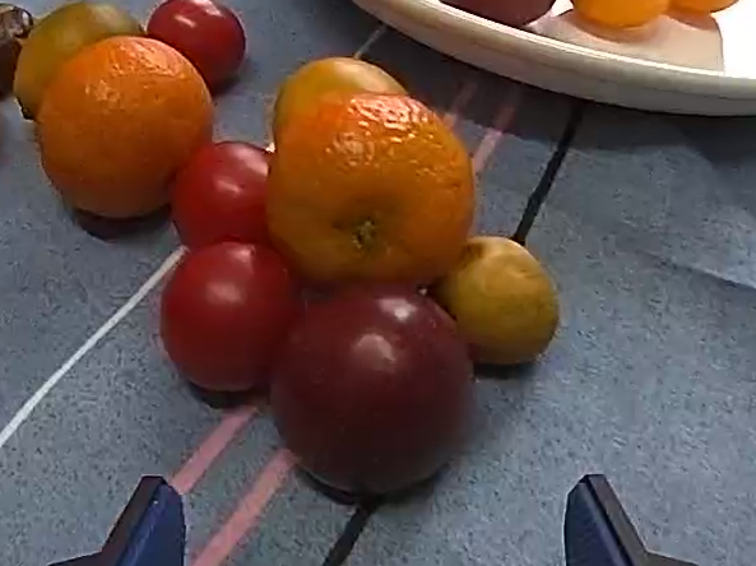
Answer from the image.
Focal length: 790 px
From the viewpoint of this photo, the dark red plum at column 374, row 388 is 13.3 centimetres away.
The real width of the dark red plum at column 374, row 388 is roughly 3.7 centimetres.
